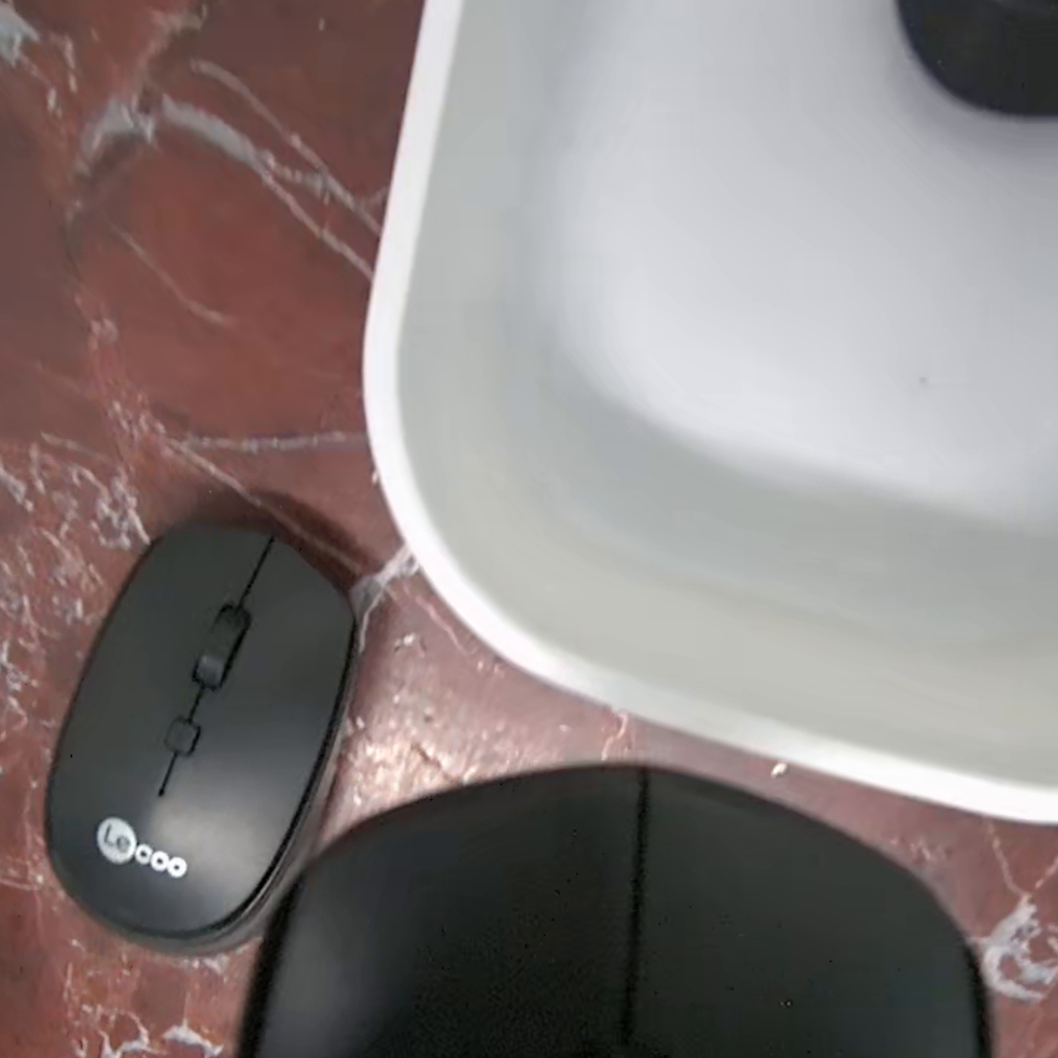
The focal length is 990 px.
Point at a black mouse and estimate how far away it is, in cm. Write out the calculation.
Location: (183, 793)
Edges: (134, 938), (268, 535)
Apparent span = √((268 - 134)² + (938 - 535)²) = 425 px
Physical span ≈ 8.7 cm
Distance = focal length · physical span / apparent span = 990 · 8.7 / 425 = 20.3 cm
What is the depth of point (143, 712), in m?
0.212
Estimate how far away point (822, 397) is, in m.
0.213
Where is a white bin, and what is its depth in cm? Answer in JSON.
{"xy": [920, 438], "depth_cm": 21.3}
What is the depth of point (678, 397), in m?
0.215
